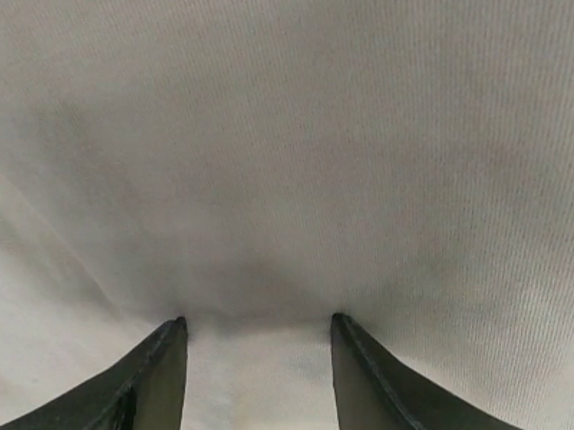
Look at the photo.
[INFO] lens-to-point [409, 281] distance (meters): 0.13
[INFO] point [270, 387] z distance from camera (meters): 0.17
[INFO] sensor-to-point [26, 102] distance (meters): 0.11
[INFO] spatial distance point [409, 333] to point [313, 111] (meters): 0.07
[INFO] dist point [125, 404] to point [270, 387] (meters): 0.08
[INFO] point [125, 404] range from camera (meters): 0.09
